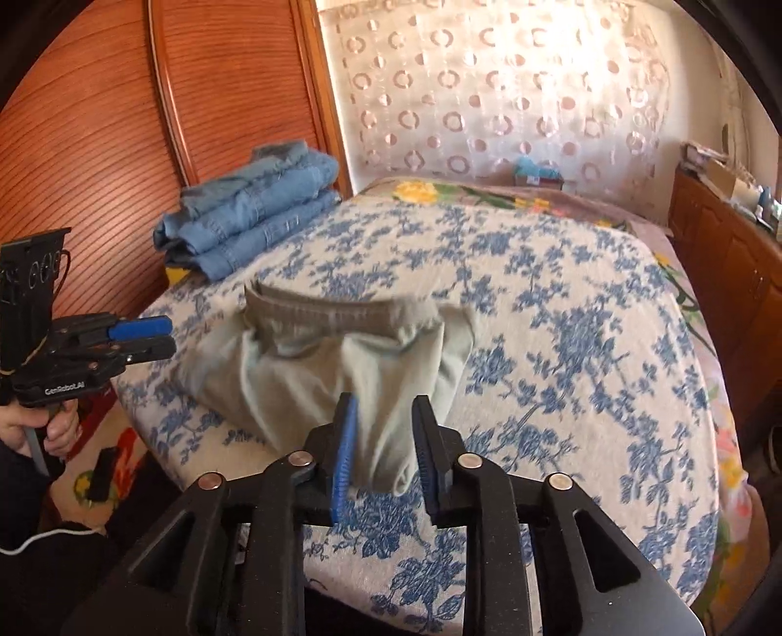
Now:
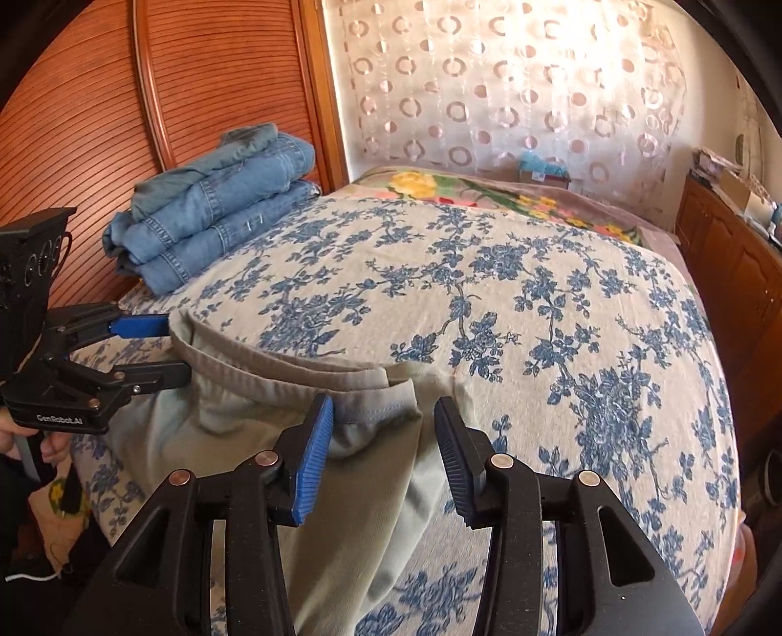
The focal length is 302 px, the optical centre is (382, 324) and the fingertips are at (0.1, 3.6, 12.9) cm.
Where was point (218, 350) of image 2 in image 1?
[286, 301]
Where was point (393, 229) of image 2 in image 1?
[408, 224]
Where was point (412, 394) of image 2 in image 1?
[437, 310]
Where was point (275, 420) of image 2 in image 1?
[340, 337]
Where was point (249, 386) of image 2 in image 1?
[315, 318]
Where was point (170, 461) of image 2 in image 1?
[255, 383]
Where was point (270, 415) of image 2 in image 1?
[335, 335]
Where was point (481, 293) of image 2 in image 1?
[478, 264]
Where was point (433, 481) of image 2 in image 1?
[456, 364]
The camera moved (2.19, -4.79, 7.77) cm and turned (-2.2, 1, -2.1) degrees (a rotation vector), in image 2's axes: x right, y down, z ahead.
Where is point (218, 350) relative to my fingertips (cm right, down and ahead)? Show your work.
Same point in image 1: (286, 301)
Lens distortion: too large to triangulate
Depth ≈ 17.4 cm
Right of the camera ≈ -10.6 cm
Down from the camera ≈ 1.7 cm
Offset = (right, down, depth) - fingertips = (-10.6, 1.7, 17.4) - (0.1, 3.6, 12.9) = (-10.7, -1.9, 4.5) cm
If I closed now, would that point be between the fingertips? no
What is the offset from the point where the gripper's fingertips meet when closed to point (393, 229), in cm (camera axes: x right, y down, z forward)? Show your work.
Same point in image 1: (408, 224)
Lens distortion: too large to triangulate
Depth ≈ 32.2 cm
Right of the camera ≈ 1.2 cm
Down from the camera ≈ -10.5 cm
Offset = (right, down, depth) - fingertips = (1.2, -10.5, 32.2) - (0.1, 3.6, 12.9) = (1.1, -14.1, 19.3) cm
If I closed now, would that point be between the fingertips? no
